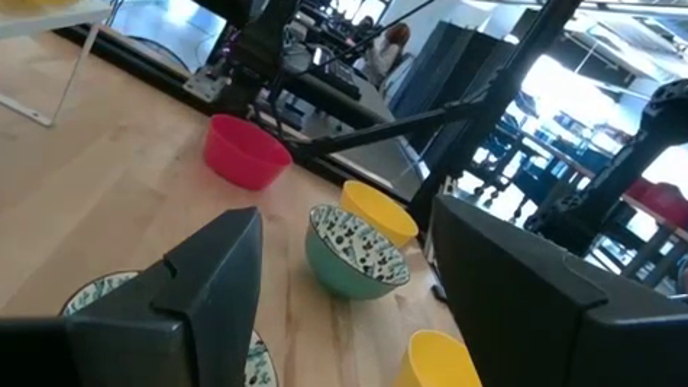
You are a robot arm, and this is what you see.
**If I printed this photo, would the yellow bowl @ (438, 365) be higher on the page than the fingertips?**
no

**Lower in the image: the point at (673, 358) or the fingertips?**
the point at (673, 358)

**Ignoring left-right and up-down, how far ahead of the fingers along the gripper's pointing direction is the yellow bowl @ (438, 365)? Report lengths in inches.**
8.5in

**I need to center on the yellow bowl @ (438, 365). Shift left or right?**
right

